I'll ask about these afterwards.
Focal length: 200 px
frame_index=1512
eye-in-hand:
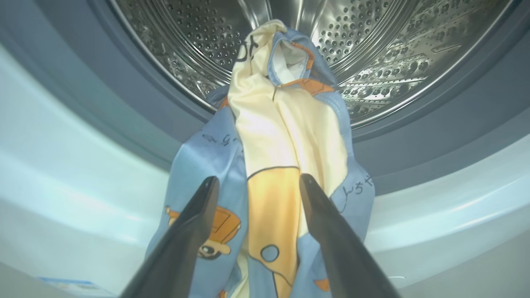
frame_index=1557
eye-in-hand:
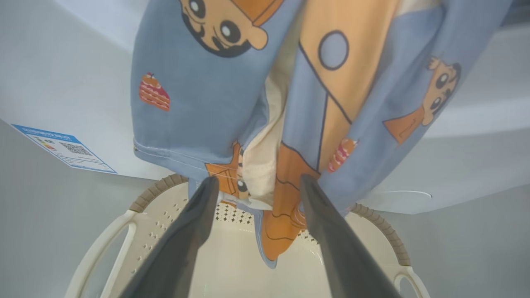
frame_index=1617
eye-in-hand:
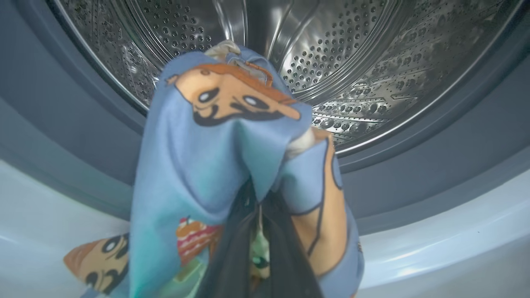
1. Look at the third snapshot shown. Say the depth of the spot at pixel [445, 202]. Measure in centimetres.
12.6 cm
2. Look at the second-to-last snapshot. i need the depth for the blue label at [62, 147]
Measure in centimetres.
23.1 cm
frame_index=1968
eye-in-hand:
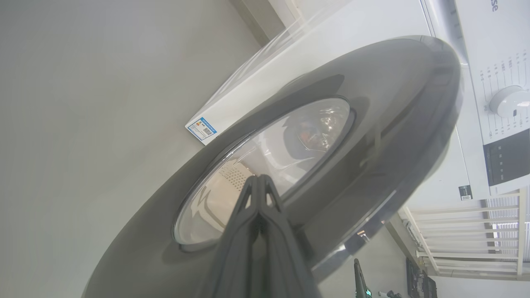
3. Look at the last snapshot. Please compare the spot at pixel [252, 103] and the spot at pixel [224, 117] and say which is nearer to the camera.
the spot at pixel [252, 103]
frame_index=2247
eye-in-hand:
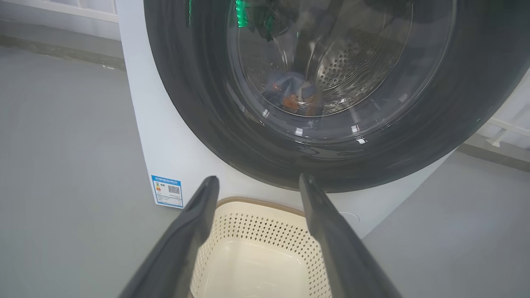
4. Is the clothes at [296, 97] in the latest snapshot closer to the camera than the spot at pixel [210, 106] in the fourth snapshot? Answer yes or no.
yes
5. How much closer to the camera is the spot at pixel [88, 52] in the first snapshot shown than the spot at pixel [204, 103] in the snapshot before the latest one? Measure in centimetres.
68.1 cm
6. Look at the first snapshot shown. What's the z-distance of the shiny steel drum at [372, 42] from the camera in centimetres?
38.0 cm
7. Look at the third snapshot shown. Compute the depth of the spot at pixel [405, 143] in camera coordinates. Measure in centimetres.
16.6 cm
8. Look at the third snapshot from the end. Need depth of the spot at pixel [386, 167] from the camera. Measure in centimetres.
16.3 cm
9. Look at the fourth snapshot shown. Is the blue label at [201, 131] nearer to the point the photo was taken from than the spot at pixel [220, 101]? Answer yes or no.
no
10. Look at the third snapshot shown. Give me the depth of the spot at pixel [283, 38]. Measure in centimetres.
36.8 cm
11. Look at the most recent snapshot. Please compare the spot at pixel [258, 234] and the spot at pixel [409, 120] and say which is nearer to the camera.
the spot at pixel [409, 120]
